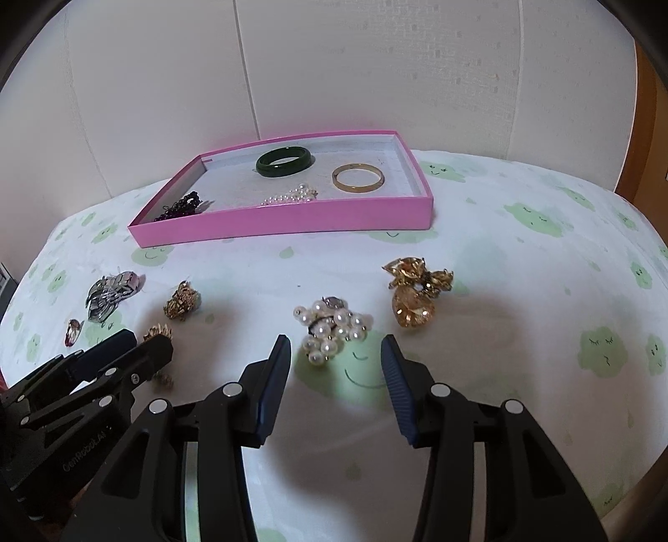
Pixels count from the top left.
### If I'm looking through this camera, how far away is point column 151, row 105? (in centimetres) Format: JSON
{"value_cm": 26.3}

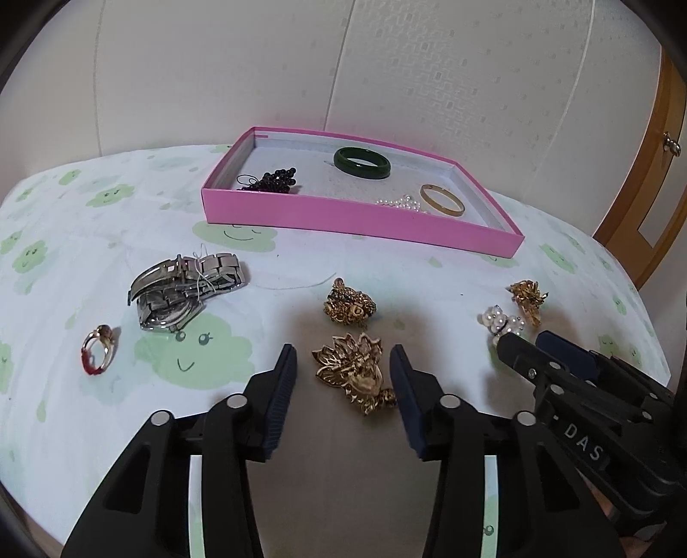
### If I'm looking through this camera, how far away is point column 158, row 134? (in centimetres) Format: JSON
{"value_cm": 27.2}

